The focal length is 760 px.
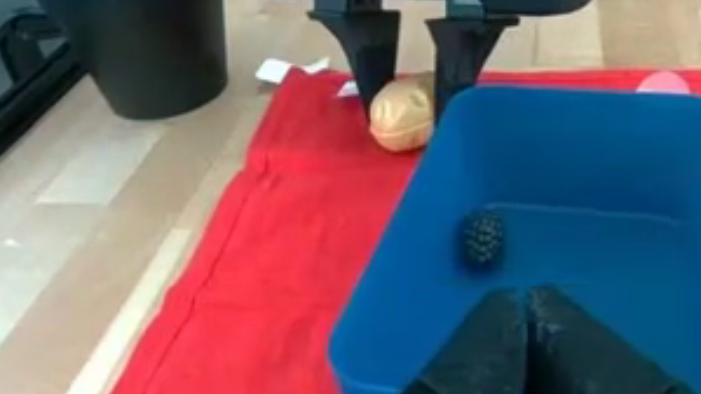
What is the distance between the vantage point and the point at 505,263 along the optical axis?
1.147 ft

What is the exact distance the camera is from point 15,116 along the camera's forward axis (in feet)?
1.750

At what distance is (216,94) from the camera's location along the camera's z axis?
535mm

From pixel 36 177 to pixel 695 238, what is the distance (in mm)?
378

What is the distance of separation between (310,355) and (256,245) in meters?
0.086

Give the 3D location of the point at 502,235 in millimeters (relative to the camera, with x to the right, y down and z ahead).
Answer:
(72, 18, 350)

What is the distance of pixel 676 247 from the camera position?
339 mm

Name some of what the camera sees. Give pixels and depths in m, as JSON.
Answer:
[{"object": "dark teal tupperware", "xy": [599, 240], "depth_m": 0.353}, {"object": "tan toy potato", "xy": [397, 116], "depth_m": 0.425}]

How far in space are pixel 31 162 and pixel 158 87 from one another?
89 mm

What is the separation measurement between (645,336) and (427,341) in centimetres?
9.0

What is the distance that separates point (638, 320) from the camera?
30.6cm

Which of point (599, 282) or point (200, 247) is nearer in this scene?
point (599, 282)

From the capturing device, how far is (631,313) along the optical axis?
0.311 metres

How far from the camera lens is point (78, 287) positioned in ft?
1.274

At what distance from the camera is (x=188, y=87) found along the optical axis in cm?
51.2

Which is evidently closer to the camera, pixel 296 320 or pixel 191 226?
pixel 296 320

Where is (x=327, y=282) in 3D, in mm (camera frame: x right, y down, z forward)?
(-10, 40, 360)

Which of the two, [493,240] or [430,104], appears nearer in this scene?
[493,240]
